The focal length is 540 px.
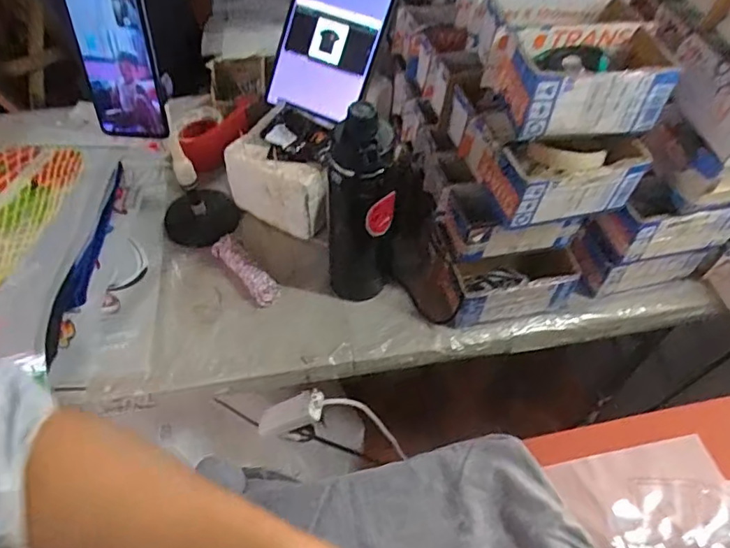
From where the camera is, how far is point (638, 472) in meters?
0.474

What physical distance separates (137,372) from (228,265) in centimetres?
18.7

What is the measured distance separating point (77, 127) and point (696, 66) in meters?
0.932

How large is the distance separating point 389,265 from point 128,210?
1.353ft

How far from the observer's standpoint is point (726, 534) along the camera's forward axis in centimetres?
44.5

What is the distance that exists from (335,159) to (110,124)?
256 mm

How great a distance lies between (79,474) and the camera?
11.79 inches

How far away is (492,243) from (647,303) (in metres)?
0.274

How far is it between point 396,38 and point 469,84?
0.193 metres

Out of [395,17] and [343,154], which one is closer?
[343,154]

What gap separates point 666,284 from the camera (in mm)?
768

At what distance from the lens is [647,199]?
0.711 m

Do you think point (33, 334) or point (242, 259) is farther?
point (242, 259)

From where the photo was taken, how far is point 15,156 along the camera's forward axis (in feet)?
2.480

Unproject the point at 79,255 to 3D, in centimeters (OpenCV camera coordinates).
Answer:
(-37.0, -2.4, 69.7)

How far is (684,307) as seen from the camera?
2.493ft

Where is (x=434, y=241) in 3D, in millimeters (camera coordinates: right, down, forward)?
(96, -45, 748)

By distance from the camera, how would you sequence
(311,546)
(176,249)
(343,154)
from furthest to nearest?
1. (176,249)
2. (343,154)
3. (311,546)

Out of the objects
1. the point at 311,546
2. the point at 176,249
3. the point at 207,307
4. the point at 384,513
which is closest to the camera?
the point at 311,546

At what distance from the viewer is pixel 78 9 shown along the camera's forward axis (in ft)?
1.781

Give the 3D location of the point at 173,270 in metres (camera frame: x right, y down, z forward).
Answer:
(-0.276, -0.005, 0.774)

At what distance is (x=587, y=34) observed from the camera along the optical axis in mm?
583

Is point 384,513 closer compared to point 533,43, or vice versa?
point 384,513
